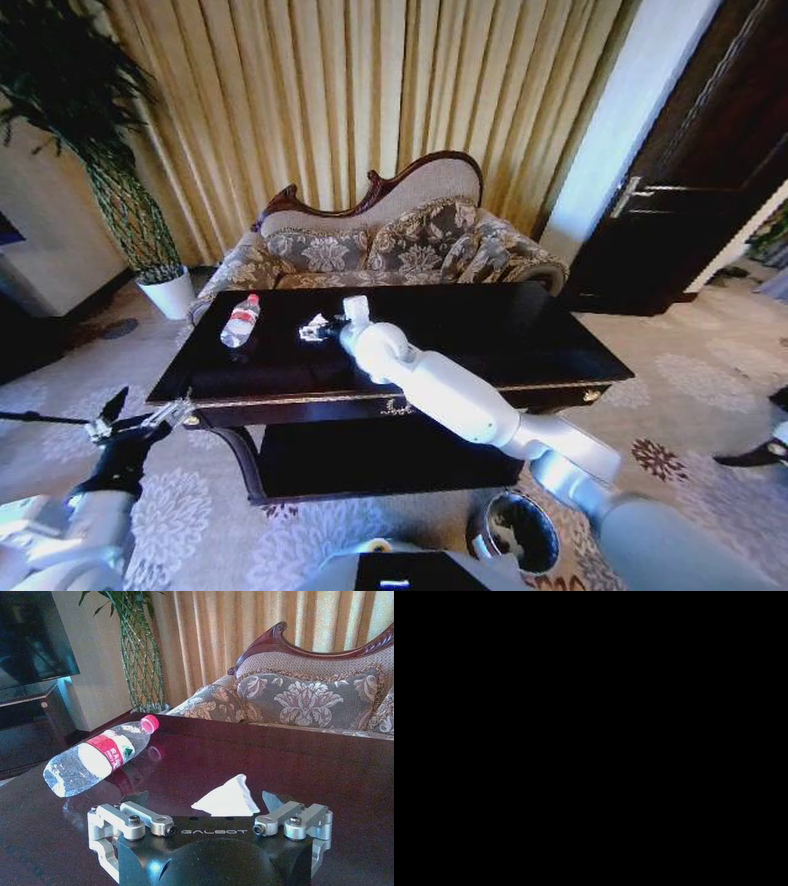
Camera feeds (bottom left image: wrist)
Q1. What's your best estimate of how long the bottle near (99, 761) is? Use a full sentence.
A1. The actual length of the bottle near (99, 761) is close to 21.1 centimeters.

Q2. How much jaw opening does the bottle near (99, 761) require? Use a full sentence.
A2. The span of the bottle near (99, 761) from edge to edge is 6.1 centimeters.

